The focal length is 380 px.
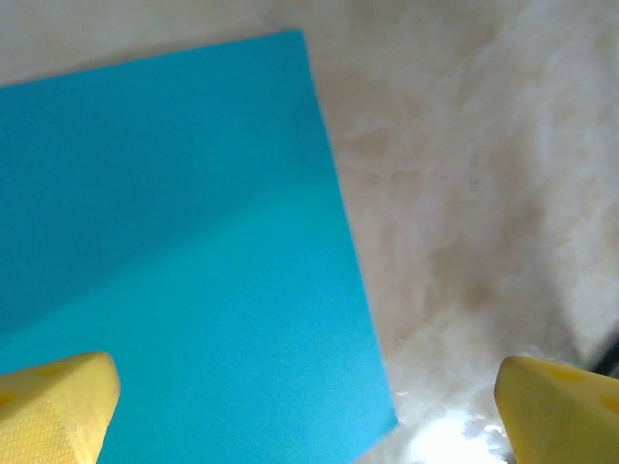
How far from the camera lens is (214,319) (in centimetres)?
14.0

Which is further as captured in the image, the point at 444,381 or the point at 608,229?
the point at 608,229

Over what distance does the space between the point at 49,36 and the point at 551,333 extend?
1.096 ft

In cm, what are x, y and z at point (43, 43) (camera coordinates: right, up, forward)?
(-7.1, 5.2, 10.2)

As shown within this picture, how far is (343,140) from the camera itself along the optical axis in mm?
158

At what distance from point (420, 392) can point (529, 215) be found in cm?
13.1

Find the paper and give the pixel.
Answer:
[174,242]

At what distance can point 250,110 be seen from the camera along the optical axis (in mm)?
135

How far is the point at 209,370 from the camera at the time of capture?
0.14 m

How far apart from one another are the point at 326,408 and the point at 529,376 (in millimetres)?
111

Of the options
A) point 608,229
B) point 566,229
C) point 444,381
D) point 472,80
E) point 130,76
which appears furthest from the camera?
point 608,229

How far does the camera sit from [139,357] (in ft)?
0.42

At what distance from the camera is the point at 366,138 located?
16.4 centimetres

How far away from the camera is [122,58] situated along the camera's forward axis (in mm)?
112

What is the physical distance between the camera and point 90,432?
0.279 feet

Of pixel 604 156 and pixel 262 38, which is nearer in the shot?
pixel 262 38

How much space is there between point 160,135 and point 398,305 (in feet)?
0.44

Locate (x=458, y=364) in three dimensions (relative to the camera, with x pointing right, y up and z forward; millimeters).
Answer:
(92, -77, 224)
